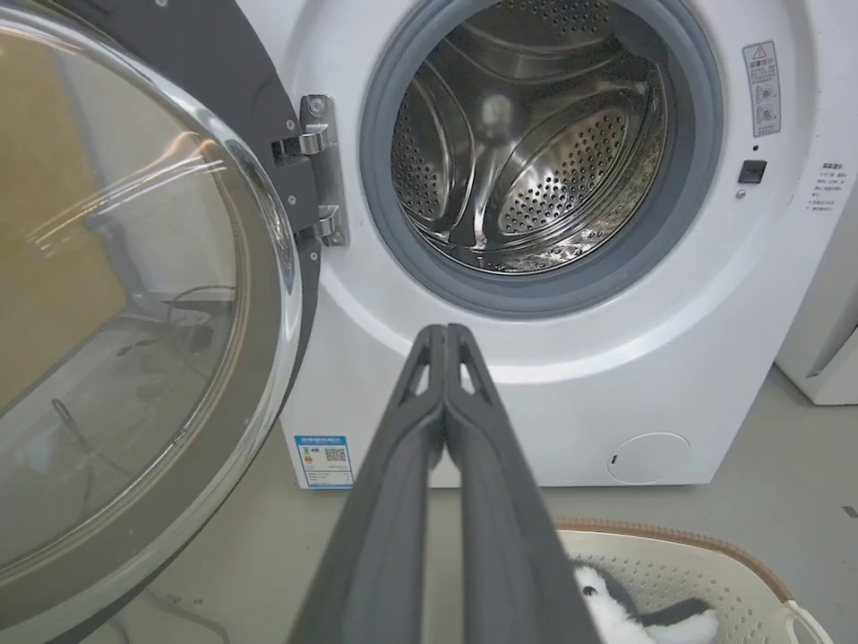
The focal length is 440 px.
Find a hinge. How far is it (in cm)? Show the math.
Pixel: (317, 141)
Edge pixels: (304, 96), (322, 241)
Apparent size = sqrt((322 - 304)^2 + (241 - 96)^2) = 146 px
Physical size ≈ 12.6 cm
Distance = focal length * physical size / apparent size = 440 * 12.6 / 146 = 38.0 cm
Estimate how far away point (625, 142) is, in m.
0.74
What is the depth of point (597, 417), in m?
0.55
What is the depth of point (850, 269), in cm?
70.4
